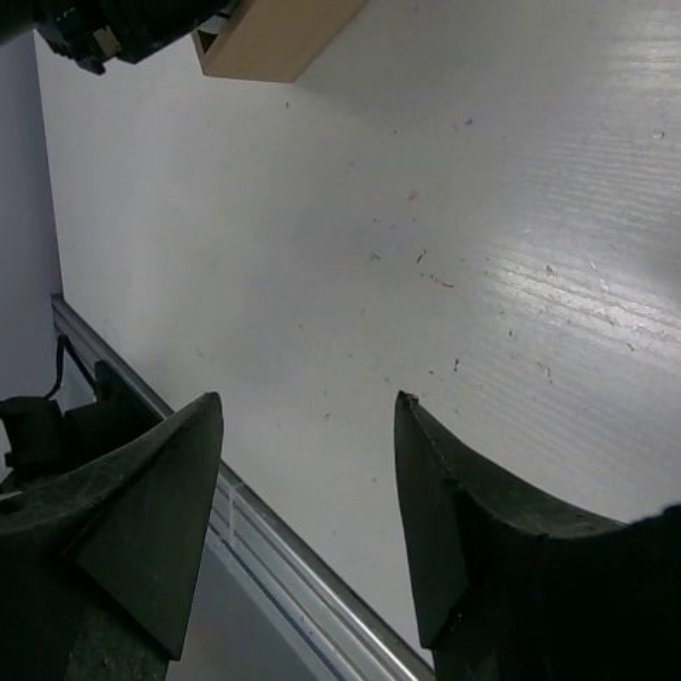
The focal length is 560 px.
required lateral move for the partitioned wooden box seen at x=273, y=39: left
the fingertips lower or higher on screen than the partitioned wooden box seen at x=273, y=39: lower
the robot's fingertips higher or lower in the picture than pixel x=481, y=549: higher
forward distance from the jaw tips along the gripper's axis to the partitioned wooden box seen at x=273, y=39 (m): 0.19
